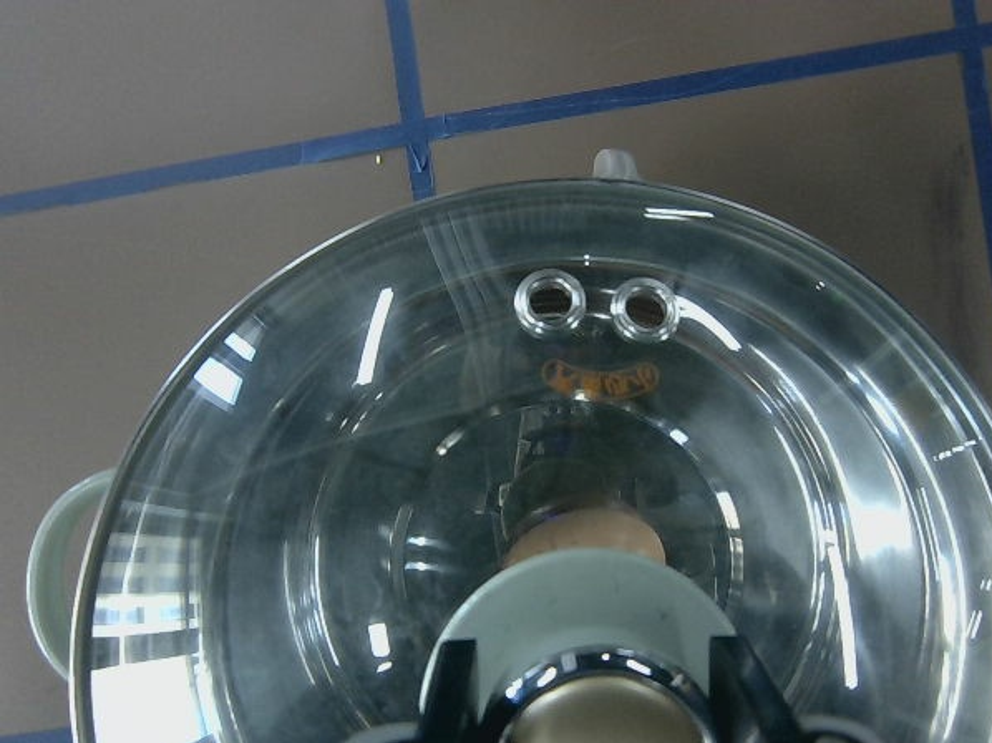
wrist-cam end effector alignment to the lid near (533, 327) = Left: 1.3 cm, up: 7.3 cm.
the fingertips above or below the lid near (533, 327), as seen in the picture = Below.
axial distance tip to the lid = 8.7 cm.
